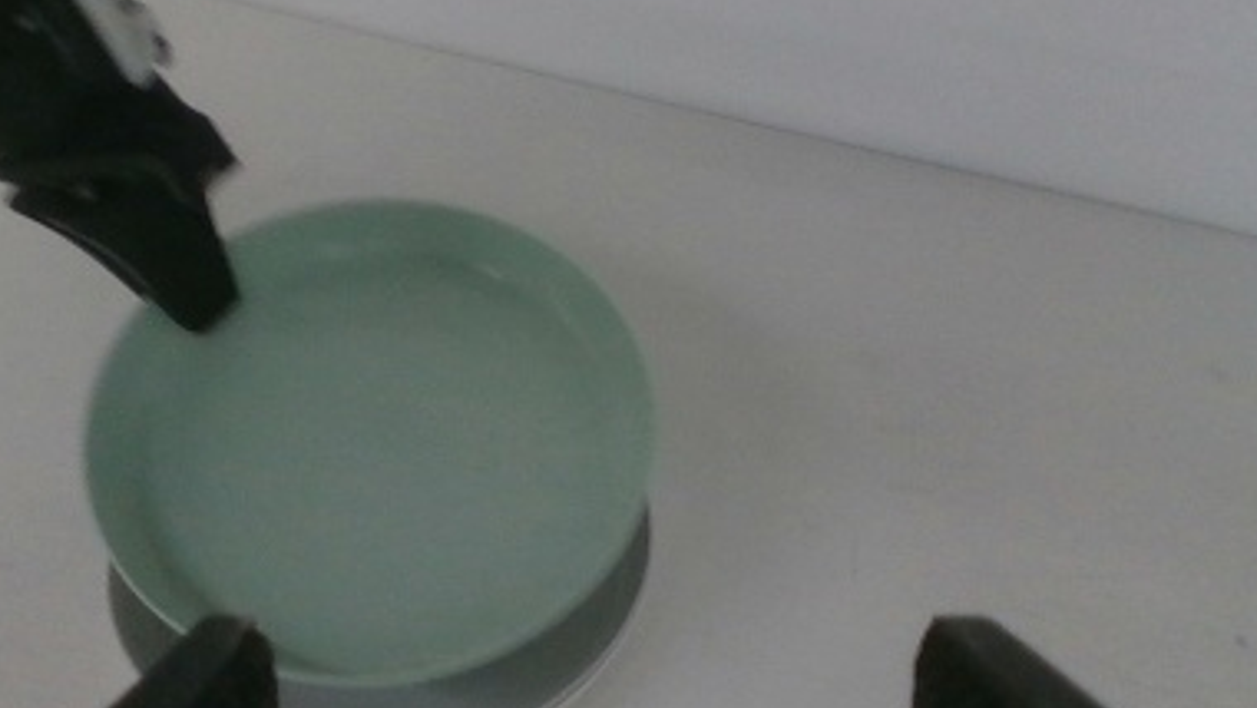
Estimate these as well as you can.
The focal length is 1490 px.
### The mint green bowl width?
18.6 cm

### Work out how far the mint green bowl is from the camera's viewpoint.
52.5 cm

